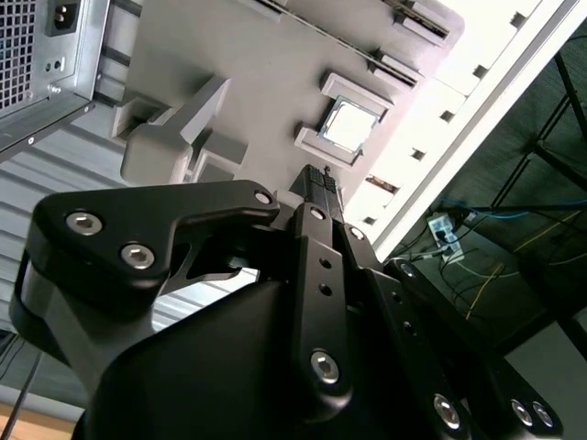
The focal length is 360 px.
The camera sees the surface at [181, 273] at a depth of 0.097m.
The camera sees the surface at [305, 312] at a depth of 0.076m.
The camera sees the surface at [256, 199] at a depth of 0.113m.
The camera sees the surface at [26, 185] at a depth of 0.358m.
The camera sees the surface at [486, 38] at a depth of 0.272m.
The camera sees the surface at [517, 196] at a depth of 1.251m.
